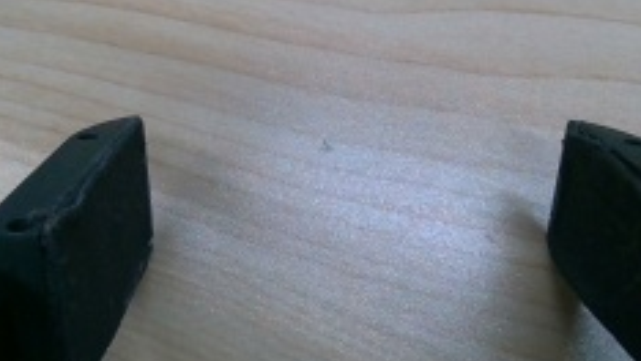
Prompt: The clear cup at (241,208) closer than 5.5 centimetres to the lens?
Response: No clear cup in view, so I can't say.

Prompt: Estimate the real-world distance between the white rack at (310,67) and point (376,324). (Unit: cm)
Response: The camera can't see the white rack from here.

